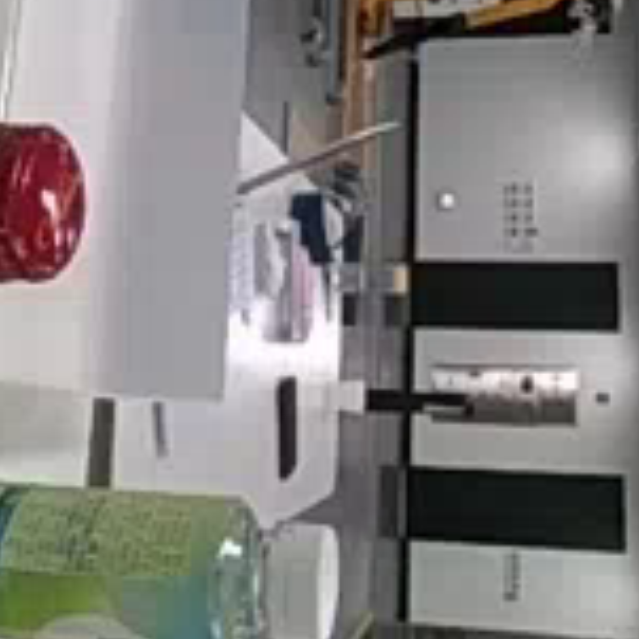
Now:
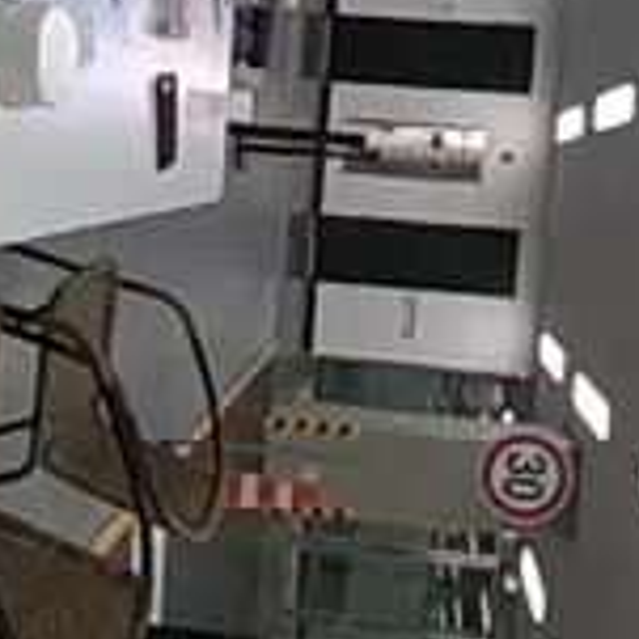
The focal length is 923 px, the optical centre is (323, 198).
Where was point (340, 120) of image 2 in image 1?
[425, 366]
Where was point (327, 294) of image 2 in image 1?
[421, 553]
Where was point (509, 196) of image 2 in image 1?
[608, 439]
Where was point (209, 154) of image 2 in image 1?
[324, 448]
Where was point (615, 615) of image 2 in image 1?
out of view
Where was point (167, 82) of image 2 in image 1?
[288, 387]
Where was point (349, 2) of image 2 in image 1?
[427, 248]
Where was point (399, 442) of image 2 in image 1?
out of view
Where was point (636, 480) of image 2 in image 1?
out of view
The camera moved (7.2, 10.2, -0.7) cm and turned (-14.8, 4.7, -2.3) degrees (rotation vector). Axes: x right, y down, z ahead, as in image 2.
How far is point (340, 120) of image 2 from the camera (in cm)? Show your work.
Same point in image 1: (425, 366)
Lens distortion: small
Without the rotation = (425, 366) rotated by (14.8, -4.7, 2.3) degrees = (346, 128)
Shift in y = 128 − 120 = 8 px, too small to triangulate
Depth ≈ 1096.7 cm
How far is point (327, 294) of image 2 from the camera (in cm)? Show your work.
Same point in image 1: (421, 553)
Lens distortion: small
Without the rotation = (421, 553) rotated by (14.8, -4.7, 2.3) degrees = (332, 300)
Shift in y = 300 − 294 = 6 px, too small to triangulate
Depth ≈ 1094.4 cm
